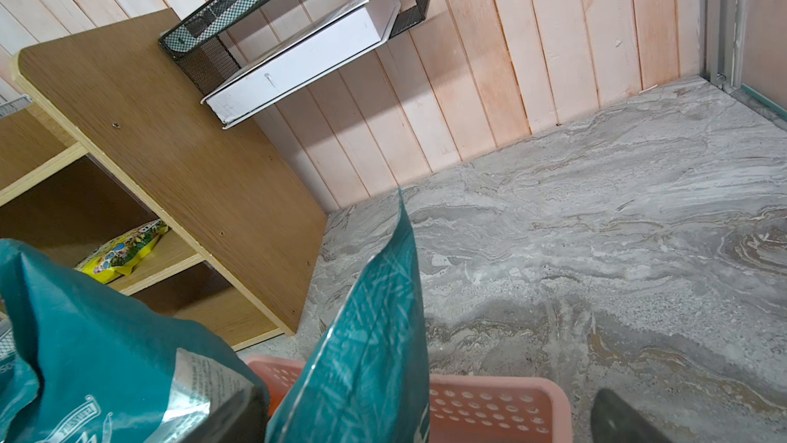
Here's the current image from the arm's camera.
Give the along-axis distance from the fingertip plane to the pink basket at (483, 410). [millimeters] Roughly 117mm.
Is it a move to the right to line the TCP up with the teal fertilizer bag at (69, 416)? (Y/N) N
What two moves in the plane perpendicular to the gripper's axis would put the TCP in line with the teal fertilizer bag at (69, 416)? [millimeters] Shift 198mm left and 93mm down.
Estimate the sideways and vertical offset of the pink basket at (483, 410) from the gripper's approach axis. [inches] It's 1.7in right and 6.6in down in the gripper's frame.
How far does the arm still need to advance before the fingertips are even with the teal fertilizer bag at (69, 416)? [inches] Looks like 2.3in.
